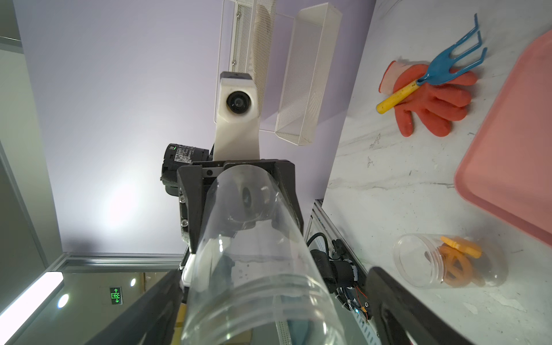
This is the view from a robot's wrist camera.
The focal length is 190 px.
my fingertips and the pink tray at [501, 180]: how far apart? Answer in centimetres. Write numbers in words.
Thirty-six centimetres
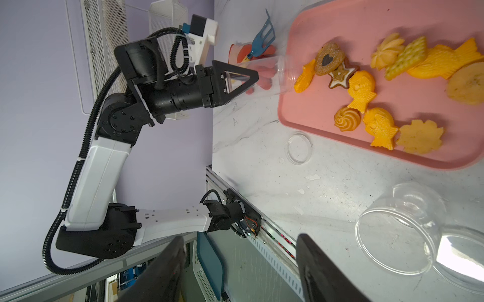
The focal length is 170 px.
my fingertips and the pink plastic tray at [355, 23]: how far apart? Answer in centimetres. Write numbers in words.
Thirty-six centimetres
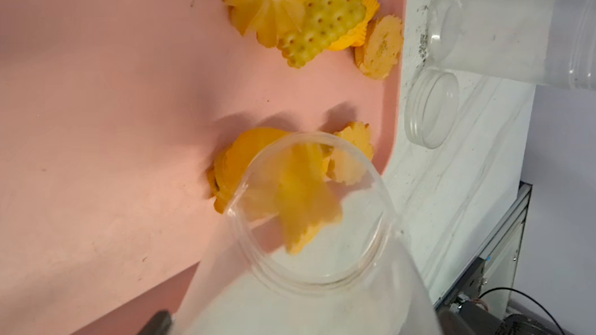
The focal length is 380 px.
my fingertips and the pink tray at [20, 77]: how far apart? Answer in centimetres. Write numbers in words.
Twelve centimetres
